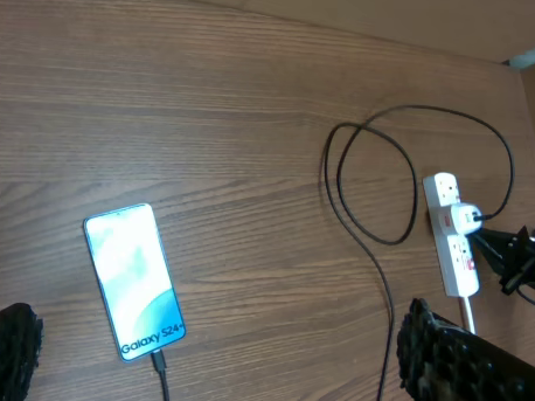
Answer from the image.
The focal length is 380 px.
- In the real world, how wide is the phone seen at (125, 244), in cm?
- 7.2 cm
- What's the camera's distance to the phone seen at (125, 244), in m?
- 0.418 m
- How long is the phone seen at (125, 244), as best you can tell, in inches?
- 6.1 in
